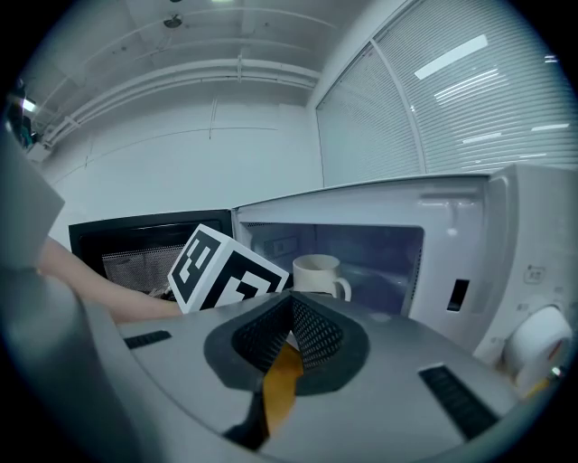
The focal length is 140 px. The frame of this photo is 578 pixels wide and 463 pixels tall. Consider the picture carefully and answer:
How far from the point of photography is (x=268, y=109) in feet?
5.438

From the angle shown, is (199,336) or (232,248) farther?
(232,248)

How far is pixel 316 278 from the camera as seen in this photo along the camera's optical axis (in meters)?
0.205

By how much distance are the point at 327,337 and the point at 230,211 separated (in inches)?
11.08

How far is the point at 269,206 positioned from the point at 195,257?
0.118 m

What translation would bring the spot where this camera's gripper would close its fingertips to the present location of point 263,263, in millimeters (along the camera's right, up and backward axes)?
(-15, 25, -1)

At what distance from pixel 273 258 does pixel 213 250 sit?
305 millimetres

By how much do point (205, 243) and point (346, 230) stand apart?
377 millimetres

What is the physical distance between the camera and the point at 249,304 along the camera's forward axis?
0.270ft

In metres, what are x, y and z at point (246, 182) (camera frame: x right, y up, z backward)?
(-0.567, 0.588, -1.637)

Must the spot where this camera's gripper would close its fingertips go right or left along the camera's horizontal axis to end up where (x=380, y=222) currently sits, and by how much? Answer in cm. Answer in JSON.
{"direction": "right", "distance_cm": 7.4}

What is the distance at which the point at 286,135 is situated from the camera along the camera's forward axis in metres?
1.741

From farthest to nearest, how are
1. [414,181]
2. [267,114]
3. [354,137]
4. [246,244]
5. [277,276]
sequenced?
[267,114] > [354,137] > [246,244] > [277,276] > [414,181]

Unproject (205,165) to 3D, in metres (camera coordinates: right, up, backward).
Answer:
(-1.088, 0.811, -1.484)

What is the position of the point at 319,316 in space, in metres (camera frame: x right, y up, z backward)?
(0.017, -0.052, -0.071)

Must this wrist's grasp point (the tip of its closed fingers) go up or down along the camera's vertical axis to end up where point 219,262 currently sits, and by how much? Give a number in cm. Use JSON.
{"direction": "up", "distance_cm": 3.0}

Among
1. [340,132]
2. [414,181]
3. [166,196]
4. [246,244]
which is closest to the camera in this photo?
[414,181]

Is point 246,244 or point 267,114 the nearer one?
point 246,244

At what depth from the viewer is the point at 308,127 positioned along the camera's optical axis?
175.2 centimetres

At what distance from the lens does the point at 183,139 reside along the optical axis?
4.495 ft

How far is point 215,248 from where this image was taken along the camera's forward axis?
0.301 ft

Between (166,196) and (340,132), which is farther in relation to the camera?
(166,196)

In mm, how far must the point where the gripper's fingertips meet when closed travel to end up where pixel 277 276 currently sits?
15

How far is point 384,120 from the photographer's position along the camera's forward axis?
69.5cm

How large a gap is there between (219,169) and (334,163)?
1386 mm

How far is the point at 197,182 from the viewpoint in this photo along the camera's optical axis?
57.80 inches

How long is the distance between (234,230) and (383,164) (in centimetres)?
103.9
